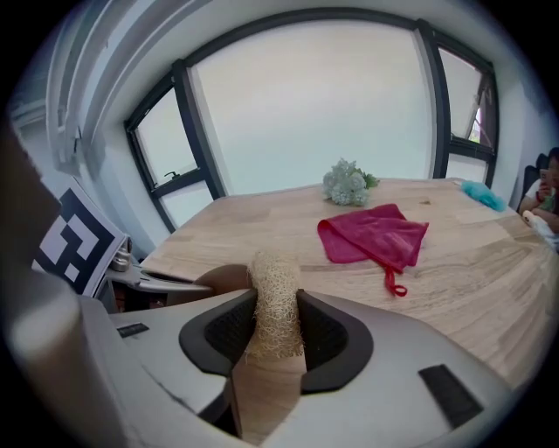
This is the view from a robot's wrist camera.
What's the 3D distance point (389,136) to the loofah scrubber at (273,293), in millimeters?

1010 millimeters

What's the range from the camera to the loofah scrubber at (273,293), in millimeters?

100 millimeters

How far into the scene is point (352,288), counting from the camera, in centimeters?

14.7 centimeters

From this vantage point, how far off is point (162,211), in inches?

46.6 inches

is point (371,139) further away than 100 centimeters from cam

no

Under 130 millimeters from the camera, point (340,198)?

no

